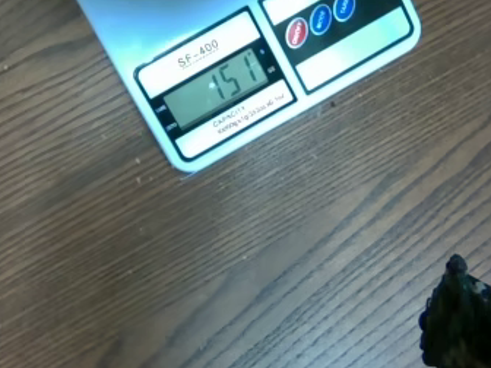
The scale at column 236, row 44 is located sixteen centimetres from the end effector's fingertips.
